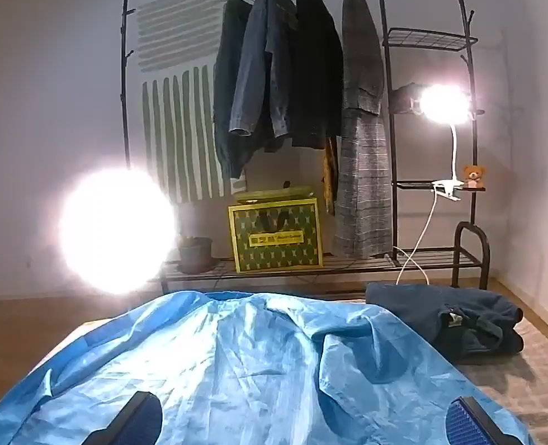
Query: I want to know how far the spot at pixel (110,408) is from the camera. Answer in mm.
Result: 491 mm.
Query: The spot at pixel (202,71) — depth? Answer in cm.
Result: 128.1 cm.
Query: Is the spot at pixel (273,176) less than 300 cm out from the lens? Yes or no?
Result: Yes.
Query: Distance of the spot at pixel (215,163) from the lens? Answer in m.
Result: 1.352 m.
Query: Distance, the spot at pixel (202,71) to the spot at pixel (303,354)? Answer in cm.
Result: 114.7 cm.
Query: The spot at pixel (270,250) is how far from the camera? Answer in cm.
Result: 132.0 cm.
